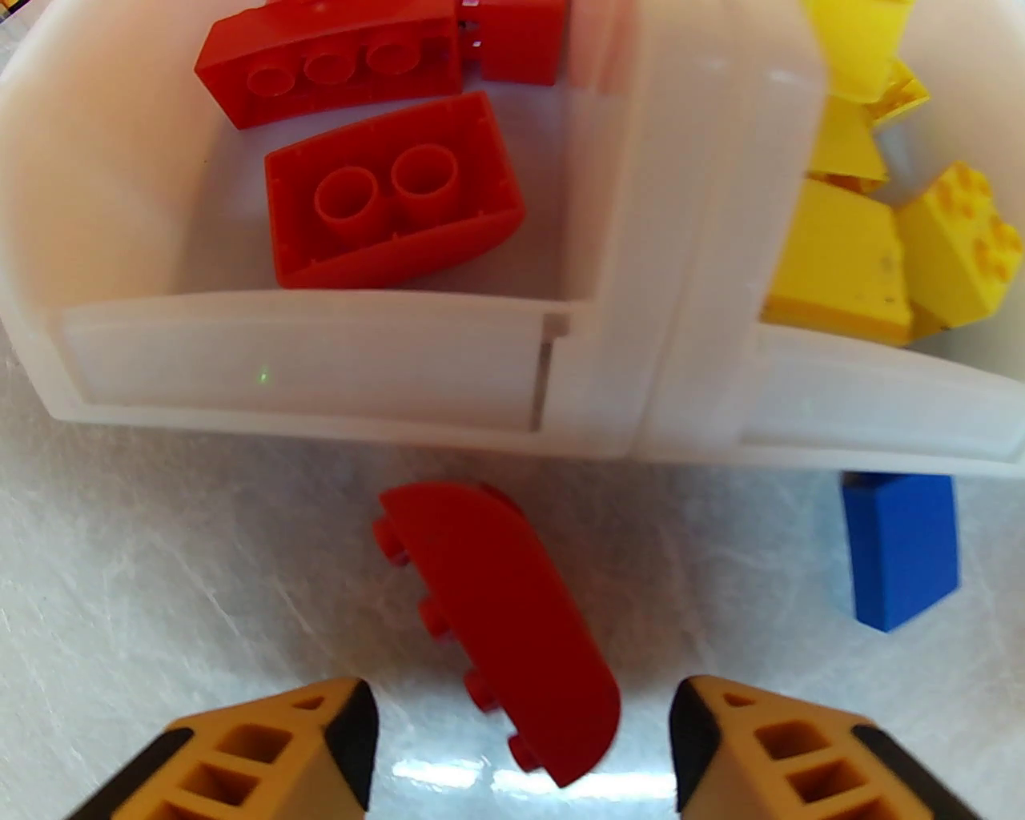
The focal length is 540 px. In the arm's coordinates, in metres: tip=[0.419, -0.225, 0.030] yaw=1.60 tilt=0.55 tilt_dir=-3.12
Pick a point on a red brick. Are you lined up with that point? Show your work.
Red brick: pixel (504, 617)
Where the gripper would land: (481, 677)
Offset right in the image ≈ 0.004 m
Offset up in the image ≈ 0.016 m
Image right, in the arm's axes = (cos(yaw), sin(yaw)) = (cos(1.60), sin(1.60)) = (-0.029, 1.000)
Image up, in the arm's axes = (-sin(yaw), cos(yaw)) = (-1.000, -0.029)
Move = offset right * image right + offset up * image up = 0.004 * (-0.029, 1.000) + 0.016 * (-1.000, -0.029) = (-0.016, 0.004) m
Goal = tip + move = (0.419, -0.225) + (-0.016, 0.004) = (0.403, -0.221) m
Distance to move = sqrt((-0.016)^2 + 0.004^2) = 0.016 m
Lined up (within 0.02 m)? 0.016 < 0.02, so yes
